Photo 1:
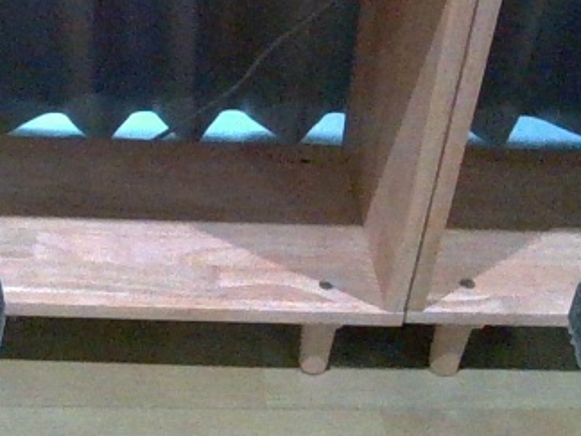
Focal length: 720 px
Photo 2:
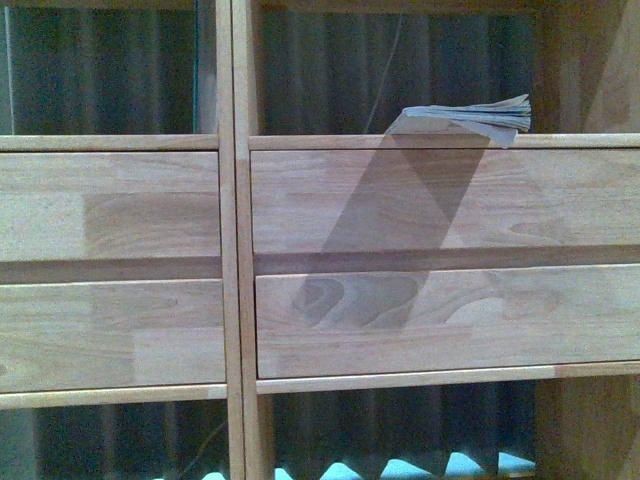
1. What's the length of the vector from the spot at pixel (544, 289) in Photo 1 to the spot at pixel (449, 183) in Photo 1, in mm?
~205 millimetres
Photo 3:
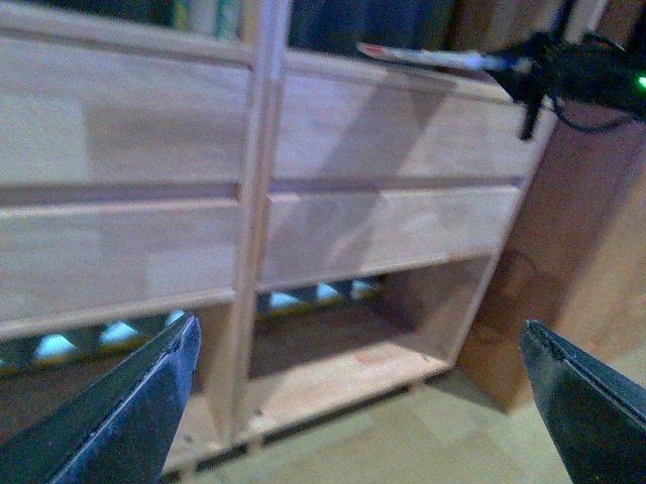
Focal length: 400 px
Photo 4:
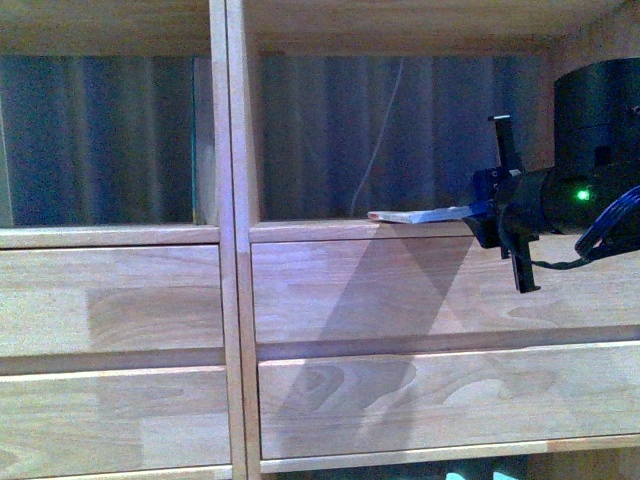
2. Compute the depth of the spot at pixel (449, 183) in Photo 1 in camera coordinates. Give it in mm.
~608 millimetres
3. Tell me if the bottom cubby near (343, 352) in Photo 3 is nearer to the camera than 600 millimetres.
no
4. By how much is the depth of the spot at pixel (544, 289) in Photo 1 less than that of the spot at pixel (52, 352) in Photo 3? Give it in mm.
145 millimetres
